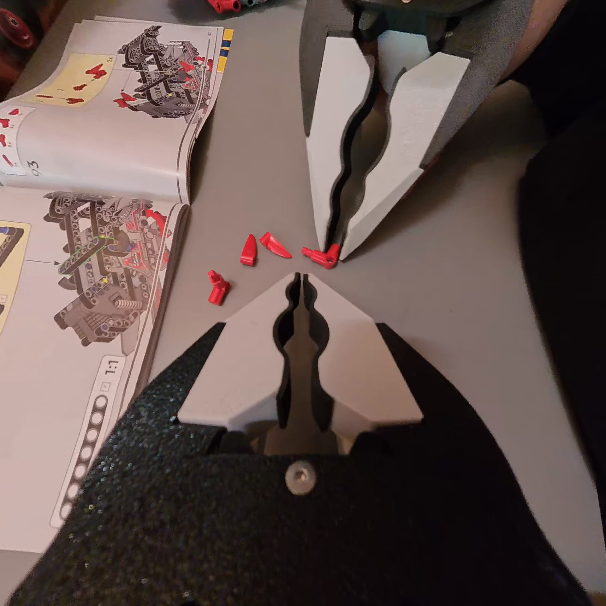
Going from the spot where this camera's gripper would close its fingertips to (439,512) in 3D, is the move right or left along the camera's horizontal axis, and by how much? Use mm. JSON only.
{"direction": "right", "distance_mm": 24}

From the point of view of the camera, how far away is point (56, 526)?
12.0 centimetres

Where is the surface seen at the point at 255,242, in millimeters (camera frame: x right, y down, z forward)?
(-32, -41, 172)

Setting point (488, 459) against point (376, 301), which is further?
point (376, 301)

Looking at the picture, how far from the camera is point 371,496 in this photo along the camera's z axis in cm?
4.7

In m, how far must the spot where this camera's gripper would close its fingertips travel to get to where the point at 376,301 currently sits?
0.051

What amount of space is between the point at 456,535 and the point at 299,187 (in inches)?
7.56

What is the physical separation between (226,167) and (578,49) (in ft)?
0.822

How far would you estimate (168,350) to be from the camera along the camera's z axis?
15.1 centimetres

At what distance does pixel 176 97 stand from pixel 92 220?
125 millimetres

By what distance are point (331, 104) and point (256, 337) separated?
12.2 cm

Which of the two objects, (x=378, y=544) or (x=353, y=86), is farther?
(x=353, y=86)

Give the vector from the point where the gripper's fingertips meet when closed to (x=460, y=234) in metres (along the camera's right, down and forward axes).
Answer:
(0.112, -0.034, 0.027)

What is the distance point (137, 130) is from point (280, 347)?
0.634ft

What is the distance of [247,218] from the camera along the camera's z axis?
0.178m

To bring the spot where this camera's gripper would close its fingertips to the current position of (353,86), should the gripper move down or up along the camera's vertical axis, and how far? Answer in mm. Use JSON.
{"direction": "up", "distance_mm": 89}

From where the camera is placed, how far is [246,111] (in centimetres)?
20.6

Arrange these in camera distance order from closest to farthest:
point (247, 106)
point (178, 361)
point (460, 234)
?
1. point (178, 361)
2. point (460, 234)
3. point (247, 106)

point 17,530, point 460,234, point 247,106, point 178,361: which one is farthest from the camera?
point 247,106

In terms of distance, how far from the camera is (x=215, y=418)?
6.5 centimetres

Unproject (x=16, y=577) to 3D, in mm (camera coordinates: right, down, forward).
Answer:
(-133, 127, 118)

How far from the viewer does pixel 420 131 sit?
0.117 metres

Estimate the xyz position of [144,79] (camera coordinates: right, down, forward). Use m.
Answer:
(-0.131, -0.185, 0.210)

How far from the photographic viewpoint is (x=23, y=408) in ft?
0.446

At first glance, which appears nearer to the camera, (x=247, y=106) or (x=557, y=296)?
(x=557, y=296)

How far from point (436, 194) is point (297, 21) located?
219 mm

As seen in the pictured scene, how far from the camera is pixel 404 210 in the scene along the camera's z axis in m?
0.184
